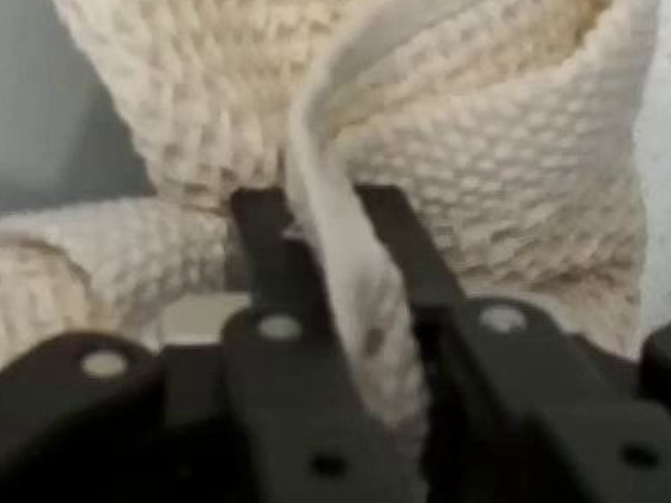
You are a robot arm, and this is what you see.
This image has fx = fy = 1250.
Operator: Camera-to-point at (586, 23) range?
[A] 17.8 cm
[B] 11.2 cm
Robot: [A]
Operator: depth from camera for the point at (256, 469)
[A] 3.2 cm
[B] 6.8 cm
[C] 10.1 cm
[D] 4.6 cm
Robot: [C]
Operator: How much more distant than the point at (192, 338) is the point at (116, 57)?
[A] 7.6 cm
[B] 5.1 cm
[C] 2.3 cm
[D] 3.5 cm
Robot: [C]
